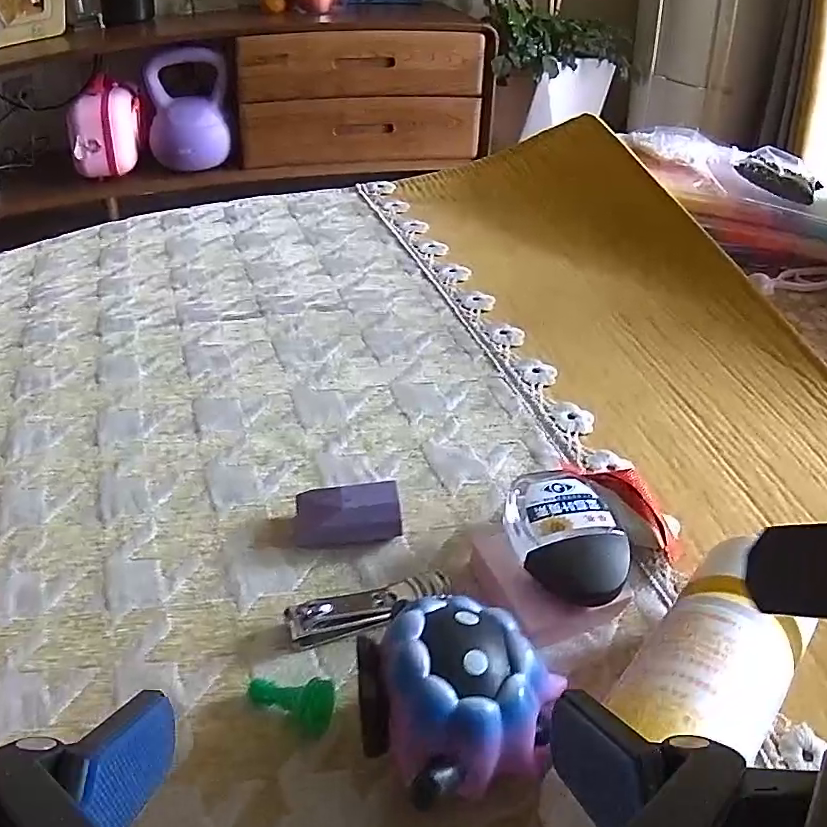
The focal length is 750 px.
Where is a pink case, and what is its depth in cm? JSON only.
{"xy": [108, 116], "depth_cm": 128.4}
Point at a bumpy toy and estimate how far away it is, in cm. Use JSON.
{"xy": [458, 694], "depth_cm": 17.0}
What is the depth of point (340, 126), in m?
1.362
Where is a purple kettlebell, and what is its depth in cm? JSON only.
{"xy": [191, 139], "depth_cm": 133.9}
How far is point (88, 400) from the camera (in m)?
0.324
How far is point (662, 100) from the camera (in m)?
1.388
